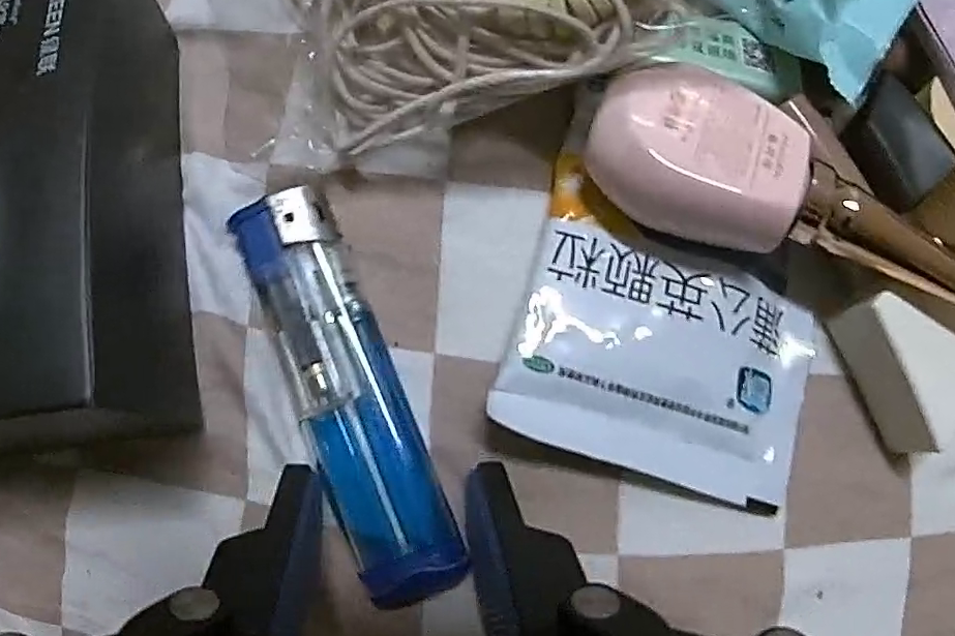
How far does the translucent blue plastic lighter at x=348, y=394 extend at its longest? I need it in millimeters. 87
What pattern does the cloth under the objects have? It has a checkered pattern of white and brownish-beige squares.
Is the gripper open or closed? The gripper is open, with a gap between its two fingers.
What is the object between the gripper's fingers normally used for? Making a flame
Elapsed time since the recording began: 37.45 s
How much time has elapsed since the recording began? 37.45 s
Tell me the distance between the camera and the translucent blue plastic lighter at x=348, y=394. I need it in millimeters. 119
